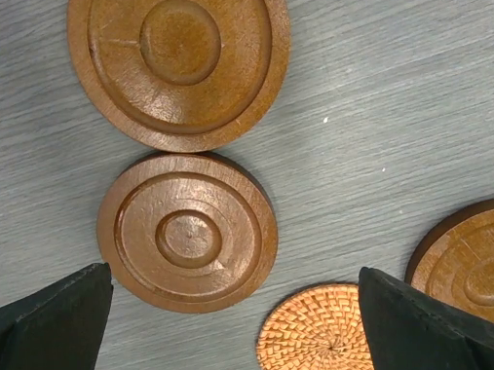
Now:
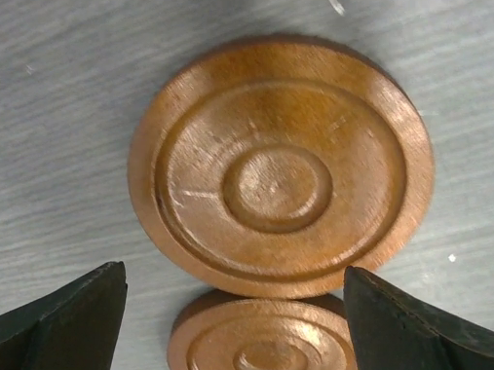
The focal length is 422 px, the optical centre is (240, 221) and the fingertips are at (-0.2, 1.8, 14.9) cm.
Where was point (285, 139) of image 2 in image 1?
out of view
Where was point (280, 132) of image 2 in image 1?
out of view
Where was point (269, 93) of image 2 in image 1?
out of view
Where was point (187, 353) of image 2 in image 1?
[114, 227]
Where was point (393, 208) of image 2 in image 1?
[264, 59]
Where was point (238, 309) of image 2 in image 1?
[158, 166]
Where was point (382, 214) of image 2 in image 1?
[258, 66]
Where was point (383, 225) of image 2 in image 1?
[260, 78]
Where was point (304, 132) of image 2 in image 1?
out of view
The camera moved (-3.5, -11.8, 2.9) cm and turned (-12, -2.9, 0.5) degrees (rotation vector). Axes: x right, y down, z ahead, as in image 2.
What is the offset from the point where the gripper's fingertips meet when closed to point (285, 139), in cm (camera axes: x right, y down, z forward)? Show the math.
Same point in image 1: out of view, so can't triangulate
Depth by eye ~ 14.4 cm
Right of the camera = (x - centre x) * depth / focal length = (285 - 240) * 14.4 / 422 = 1.5 cm
Down from the camera = (y - centre y) * depth / focal length = (139 - 221) * 14.4 / 422 = -2.8 cm
Offset = (right, down, depth) - fingertips = (1.5, -2.8, 14.4) - (-0.2, 1.8, 14.9) = (1.7, -4.6, -0.5) cm
Would closing now pinch that exact spot? no
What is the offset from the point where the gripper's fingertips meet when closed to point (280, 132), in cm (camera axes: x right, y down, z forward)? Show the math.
Same point in image 1: out of view, so can't triangulate
Depth by eye ~ 14.3 cm
Right of the camera = (x - centre x) * depth / focal length = (280 - 240) * 14.3 / 422 = 1.4 cm
Down from the camera = (y - centre y) * depth / focal length = (132 - 221) * 14.3 / 422 = -3.0 cm
Offset = (right, down, depth) - fingertips = (1.4, -3.0, 14.3) - (-0.2, 1.8, 14.9) = (1.6, -4.8, -0.6) cm
Would closing now pinch that exact spot? no
